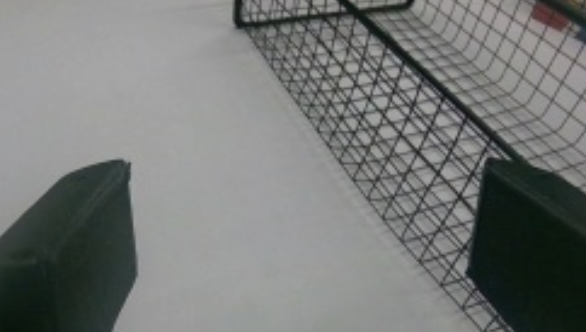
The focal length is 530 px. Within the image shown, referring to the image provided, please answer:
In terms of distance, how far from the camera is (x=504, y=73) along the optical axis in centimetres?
37.1

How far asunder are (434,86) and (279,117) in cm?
11.6

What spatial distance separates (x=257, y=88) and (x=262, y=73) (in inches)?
0.69

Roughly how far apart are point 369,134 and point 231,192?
9.3 cm

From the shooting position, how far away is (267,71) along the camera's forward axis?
1.108 feet

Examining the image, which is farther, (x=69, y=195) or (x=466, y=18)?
(x=466, y=18)

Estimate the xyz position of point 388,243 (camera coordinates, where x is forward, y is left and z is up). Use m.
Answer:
(0.239, -0.043, -0.036)

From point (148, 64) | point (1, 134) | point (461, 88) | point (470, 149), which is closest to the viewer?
point (1, 134)

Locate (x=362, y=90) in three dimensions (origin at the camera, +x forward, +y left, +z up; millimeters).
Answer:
(332, -42, 46)

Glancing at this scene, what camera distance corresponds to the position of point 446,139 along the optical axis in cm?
30.5

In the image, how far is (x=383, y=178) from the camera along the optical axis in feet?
0.89

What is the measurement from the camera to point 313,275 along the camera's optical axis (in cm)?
21.9

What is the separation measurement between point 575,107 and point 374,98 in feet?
0.39

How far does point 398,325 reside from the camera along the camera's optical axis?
20.6 centimetres

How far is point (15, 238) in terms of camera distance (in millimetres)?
72

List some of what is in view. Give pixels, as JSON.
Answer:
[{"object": "basket wall", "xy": [437, 100]}]

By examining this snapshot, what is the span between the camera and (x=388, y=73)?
0.36 meters

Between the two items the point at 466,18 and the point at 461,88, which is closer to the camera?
the point at 461,88
